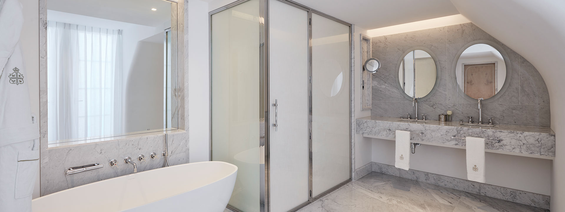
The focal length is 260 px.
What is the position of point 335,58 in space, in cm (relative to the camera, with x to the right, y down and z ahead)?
(69, -62, 335)

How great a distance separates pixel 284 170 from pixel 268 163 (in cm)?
26

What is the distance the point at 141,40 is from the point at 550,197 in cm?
454

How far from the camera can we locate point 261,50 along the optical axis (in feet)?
8.00

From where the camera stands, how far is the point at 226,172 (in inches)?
93.3

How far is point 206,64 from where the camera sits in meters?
2.80

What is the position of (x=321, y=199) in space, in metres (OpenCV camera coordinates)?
(0.46, 1.10, 3.06)

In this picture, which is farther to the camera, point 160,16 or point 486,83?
point 486,83

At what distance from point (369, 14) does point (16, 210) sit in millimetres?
3382

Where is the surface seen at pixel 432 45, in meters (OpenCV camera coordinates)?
(2.07, -0.83, 3.60)

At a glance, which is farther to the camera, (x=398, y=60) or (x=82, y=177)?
(x=398, y=60)

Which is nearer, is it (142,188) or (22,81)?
(22,81)

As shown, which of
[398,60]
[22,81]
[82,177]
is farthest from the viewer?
[398,60]

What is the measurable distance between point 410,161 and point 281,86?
8.03 ft

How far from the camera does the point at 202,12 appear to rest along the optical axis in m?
2.76

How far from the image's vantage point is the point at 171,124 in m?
2.67

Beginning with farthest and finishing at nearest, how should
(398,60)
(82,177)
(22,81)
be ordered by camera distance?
(398,60) → (82,177) → (22,81)

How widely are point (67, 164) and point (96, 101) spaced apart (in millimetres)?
563

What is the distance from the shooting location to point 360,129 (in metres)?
3.74

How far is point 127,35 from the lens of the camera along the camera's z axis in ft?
7.95

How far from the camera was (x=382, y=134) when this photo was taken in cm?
357

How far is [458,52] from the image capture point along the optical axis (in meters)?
3.38

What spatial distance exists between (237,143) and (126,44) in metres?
1.39
